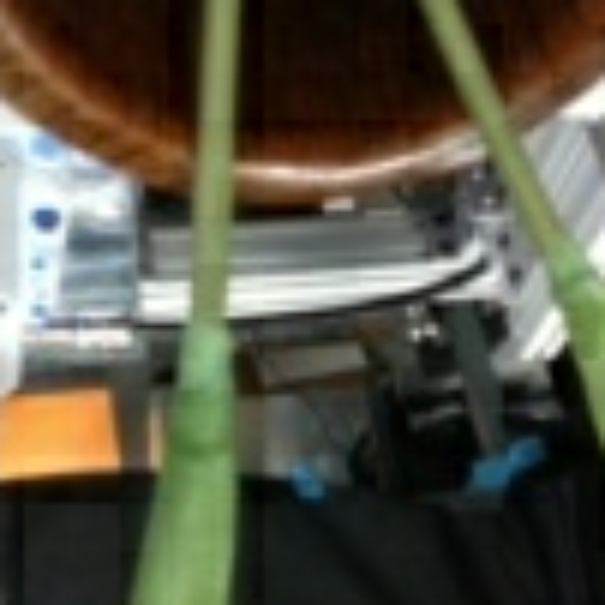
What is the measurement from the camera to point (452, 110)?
126mm

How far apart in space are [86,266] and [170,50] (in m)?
0.43

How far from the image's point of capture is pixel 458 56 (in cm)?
11.5

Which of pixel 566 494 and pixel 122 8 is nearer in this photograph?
pixel 122 8

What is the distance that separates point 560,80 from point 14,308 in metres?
0.37

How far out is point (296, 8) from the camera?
0.475 ft

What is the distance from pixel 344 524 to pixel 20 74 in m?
1.04

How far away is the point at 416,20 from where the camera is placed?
0.450 ft

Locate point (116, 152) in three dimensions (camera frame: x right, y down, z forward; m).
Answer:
(-0.024, -0.019, 0.118)

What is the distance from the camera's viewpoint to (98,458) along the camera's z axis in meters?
2.26

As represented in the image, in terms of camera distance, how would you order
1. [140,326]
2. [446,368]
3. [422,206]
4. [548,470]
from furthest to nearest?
[446,368] > [548,470] > [422,206] > [140,326]

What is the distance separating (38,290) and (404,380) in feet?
5.94

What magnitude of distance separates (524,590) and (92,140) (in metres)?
1.06

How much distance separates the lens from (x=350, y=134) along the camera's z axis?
129mm

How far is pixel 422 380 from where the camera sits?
2181mm

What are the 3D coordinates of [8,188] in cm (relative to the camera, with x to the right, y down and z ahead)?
(-14.8, -5.7, 46.4)

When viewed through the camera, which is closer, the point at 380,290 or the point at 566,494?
the point at 380,290

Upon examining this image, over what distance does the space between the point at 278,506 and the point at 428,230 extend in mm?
522

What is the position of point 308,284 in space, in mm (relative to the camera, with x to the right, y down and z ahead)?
(4, -13, 662)

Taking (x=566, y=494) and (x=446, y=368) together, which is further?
(x=446, y=368)

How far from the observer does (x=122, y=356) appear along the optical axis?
65.8 centimetres

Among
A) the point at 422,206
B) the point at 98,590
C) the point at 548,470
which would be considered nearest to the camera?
the point at 422,206

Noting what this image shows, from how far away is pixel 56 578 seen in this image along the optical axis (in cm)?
96.5
